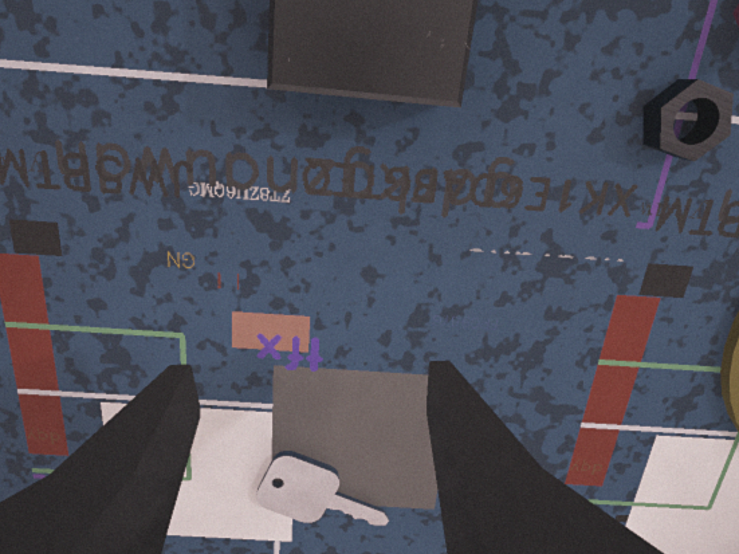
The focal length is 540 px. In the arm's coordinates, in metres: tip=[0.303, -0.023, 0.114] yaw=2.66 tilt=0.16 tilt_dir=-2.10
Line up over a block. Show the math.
Block: pixel (372, 36)
Where the gripper would land: (320, 314)
Offset right in the picture ≈ 0.014 m
Offset up in the picture ≈ 0.070 m
Picture right, in the arm's axes = (cos(yaw), sin(yaw)) = (cos(2.66), sin(2.66)) = (-0.886, 0.463)
Picture up, in the arm's axes = (-sin(yaw), cos(yaw)) = (-0.463, -0.886)
Move = offset right · picture right + offset up · picture up = 0.014 · (-0.886, 0.463) + 0.070 · (-0.463, -0.886) = (-0.045, -0.056) m
New position = tip + move = (0.303, -0.023) + (-0.045, -0.056) = (0.258, -0.079) m
Distance to move = √((-0.045)² + (-0.056)²) = 0.072 m
Lined up before moving (within 0.02 m)? 0.072 ≥ 0.02, so no
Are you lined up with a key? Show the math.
Key: pixel (309, 491)
Where the gripper would land: (320, 314)
Offset right in the picture ≈ -0.006 m
Offset up in the picture ≈ -0.060 m
Picture right, in the arm's axes = (cos(yaw), sin(yaw)) = (cos(2.66), sin(2.66)) = (-0.886, 0.463)
Picture up, in the arm's axes = (-sin(yaw), cos(yaw)) = (-0.463, -0.886)
Move = offset right · picture right + offset up · picture up = -0.006 · (-0.886, 0.463) + (-0.060) · (-0.463, -0.886) = (0.033, 0.050) m
New position = tip + move = (0.303, -0.023) + (0.033, 0.050) = (0.336, 0.027) m
Distance to move = √(0.033² + 0.050²) = 0.060 m
Lined up (within 0.02 m)? 0.060 ≥ 0.02, so no
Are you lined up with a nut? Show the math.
Nut: pixel (704, 125)
Where the gripper would land: (320, 314)
Offset right in the picture ≈ 0.095 m
Offset up in the picture ≈ 0.050 m
Picture right, in the arm's axes = (cos(yaw), sin(yaw)) = (cos(2.66), sin(2.66)) = (-0.886, 0.463)
Picture up, in the arm's axes = (-sin(yaw), cos(yaw)) = (-0.463, -0.886)
Move = offset right · picture right + offset up · picture up = 0.095 · (-0.886, 0.463) + 0.050 · (-0.463, -0.886) = (-0.107, 0.000) m
New position = tip + move = (0.303, -0.023) + (-0.107, 0.000) = (0.196, -0.023) m
Distance to move = √((-0.107)² + 0.000²) = 0.107 m
Lined up (within 0.02 m)? 0.107 ≥ 0.02, so no
